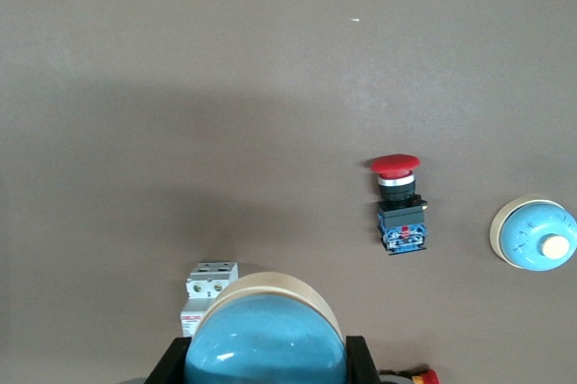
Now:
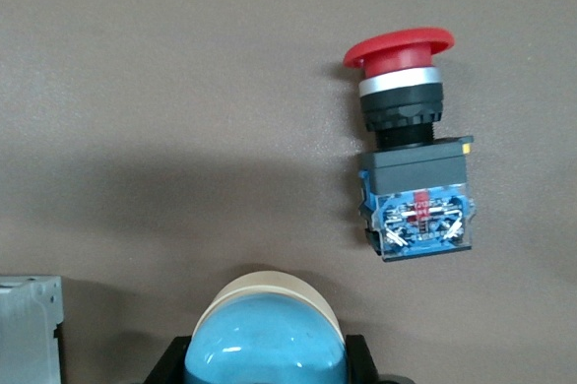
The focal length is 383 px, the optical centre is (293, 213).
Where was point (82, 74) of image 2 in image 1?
[243, 170]
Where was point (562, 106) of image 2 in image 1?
[476, 175]
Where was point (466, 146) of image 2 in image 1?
[424, 207]
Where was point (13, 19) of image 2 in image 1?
[210, 147]
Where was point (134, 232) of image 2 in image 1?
[270, 242]
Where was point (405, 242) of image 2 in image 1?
[397, 247]
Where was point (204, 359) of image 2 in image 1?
moved
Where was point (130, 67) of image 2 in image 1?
[266, 166]
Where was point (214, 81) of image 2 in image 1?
[307, 171]
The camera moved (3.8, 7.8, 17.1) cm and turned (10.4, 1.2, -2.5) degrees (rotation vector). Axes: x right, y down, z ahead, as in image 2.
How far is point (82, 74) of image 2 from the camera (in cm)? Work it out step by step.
Match in image 1: (243, 170)
Lens distortion: small
With the camera's turn undone = (243, 170) rotated by (-10.4, -1.2, 2.5) degrees = (235, 237)
Shift in y = 237 - 74 = 163 px
Pixels from centre = 237 - 213 = 24 px
Depth = (focal length * move down - pixels from centre * move ahead) / shift = (383 * 7.8 - 24 * 17.1) / 163 = (2987.4 - 410.4) / 163 = 2577 / 163 = 15.8 cm
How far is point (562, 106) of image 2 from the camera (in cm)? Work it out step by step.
Match in image 1: (476, 175)
Lens distortion: small
With the camera's turn undone = (476, 175) rotated by (-10.4, -1.2, 2.5) degrees = (466, 253)
Shift in y = 253 - 106 = 147 px
Pixels from centre = 253 - 213 = 40 px
Depth = (focal length * move down - pixels from centre * move ahead) / shift = (383 * 7.8 - 40 * 17.1) / 147 = (2987.4 - 684) / 147 = 2303.4 / 147 = 15.7 cm
